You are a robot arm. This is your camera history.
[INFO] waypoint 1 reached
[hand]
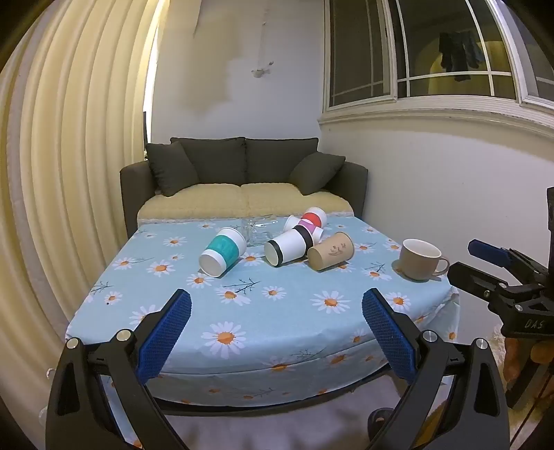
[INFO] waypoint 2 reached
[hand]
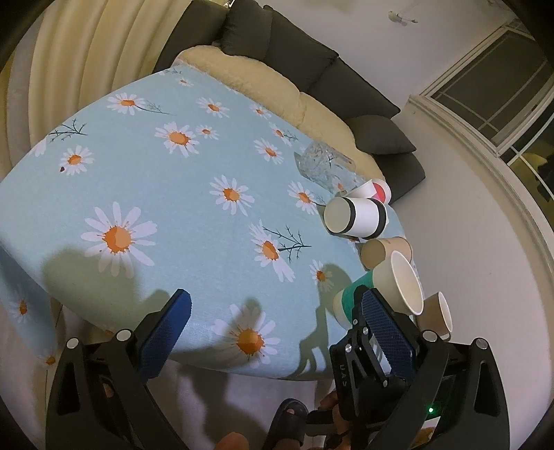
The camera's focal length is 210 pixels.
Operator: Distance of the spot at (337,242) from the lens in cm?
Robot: About 31.9cm
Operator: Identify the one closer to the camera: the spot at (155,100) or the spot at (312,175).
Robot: The spot at (155,100)
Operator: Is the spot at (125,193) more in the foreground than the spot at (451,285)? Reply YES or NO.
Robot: YES
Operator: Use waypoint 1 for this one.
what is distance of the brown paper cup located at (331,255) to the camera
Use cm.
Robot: About 42.7cm
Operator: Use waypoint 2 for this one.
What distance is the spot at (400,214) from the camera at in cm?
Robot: About 97.7cm
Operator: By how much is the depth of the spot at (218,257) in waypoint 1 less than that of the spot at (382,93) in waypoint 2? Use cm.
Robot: 77.0cm
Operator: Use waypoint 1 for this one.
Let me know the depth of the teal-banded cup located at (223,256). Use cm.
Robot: About 39.1cm
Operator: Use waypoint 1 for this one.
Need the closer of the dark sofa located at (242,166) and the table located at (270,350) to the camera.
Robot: The table
